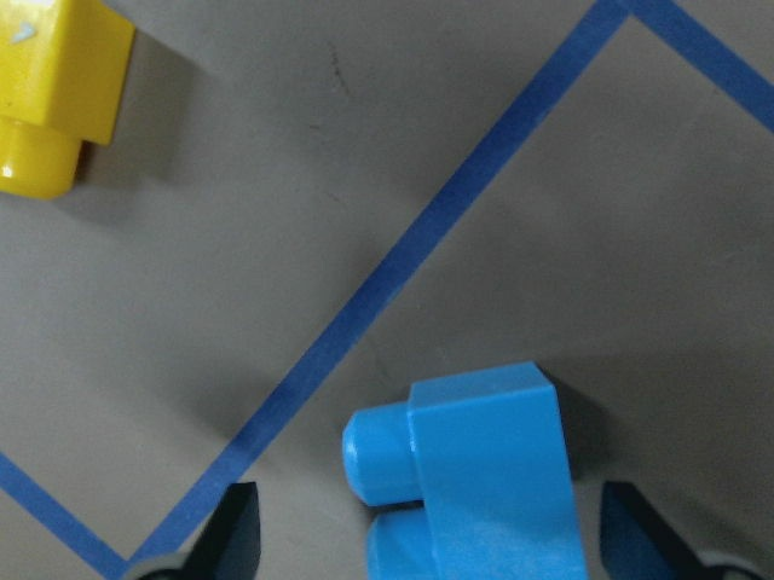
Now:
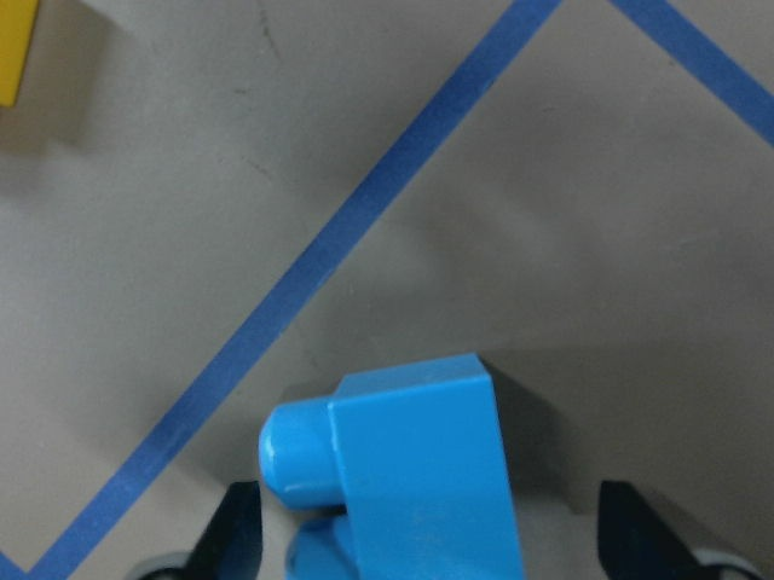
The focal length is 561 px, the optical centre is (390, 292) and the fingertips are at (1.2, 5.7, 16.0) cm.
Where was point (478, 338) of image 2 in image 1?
[535, 348]
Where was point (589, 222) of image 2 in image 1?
[640, 239]
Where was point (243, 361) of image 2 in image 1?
[320, 371]
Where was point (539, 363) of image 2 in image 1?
[593, 369]
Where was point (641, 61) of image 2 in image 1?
[688, 89]
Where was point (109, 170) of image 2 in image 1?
[196, 201]
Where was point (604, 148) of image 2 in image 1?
[653, 170]
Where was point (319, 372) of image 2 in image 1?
[390, 380]
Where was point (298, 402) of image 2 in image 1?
[376, 408]
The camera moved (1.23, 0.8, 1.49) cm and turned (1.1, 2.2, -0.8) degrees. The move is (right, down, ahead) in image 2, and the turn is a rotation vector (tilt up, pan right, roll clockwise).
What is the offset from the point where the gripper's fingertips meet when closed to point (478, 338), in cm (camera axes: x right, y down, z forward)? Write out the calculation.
In image 1: (535, 348)
Lens distortion: small
Without the rotation = (535, 348) rotated by (-1.1, -2.2, 0.8) degrees = (512, 360)
Shift in x = 512 − 478 = 34 px
Pixels from centre = 512 − 390 = 122 px
Depth = (focal length × move right − pixels from centre × move ahead) / shift = (561 × 1.23 − 122 × 1.49) / 34 = (690.03 − 181.78) / 34 = 508.25 / 34 = 14.9 cm
Right of the camera = (x − centre x) × depth / focal length = (478 − 390) × 14.9 / 561 = 2.3 cm
Down from the camera = (y − centre y) × depth / focal length = (338 − 292) × 14.9 / 561 = 1.2 cm
Offset = (right, down, depth) − fingertips = (2.3, 1.2, 14.9) − (1.2, 5.7, 16.0) = (1.1, -4.5, -1.1) cm
Between the fingers? no
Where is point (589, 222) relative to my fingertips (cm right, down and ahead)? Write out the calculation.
In image 1: (640, 239)
Lens distortion: small
Without the rotation = (640, 239) rotated by (-1.1, -2.2, 0.8) degrees = (615, 254)
Shift in y = 254 − 222 = 32 px
Pixels from centre = 254 − 292 = -38 px
Depth = (focal length × move down − pixels from centre × move ahead) / shift = (561 × 0.8 − (-38) × 1.49) / 32 = (448.8 − (-56.62)) / 32 = 505.42 / 32 = 15.8 cm
Right of the camera = (x − centre x) × depth / focal length = (589 − 390) × 15.8 / 561 = 5.6 cm
Down from the camera = (y − centre y) × depth / focal length = (222 − 292) × 15.8 / 561 = -2.0 cm
Offset = (right, down, depth) − fingertips = (5.6, -2.0, 15.8) − (1.2, 5.7, 16.0) = (4.4, -7.7, -0.2) cm
Between the fingers? no
